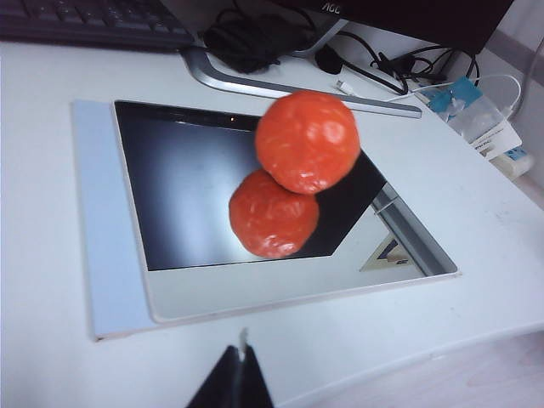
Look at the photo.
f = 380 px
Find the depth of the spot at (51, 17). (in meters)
About 0.333 meters from the camera.
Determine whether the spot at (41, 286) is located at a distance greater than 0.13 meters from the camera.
yes
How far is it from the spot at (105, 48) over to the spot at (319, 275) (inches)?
roughly 11.8 inches
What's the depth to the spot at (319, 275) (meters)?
Its depth is about 0.254 meters.
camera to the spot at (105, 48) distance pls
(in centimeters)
Estimated at 37.2 centimeters.
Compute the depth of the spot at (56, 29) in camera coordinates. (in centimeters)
Estimated at 33.6 centimeters.
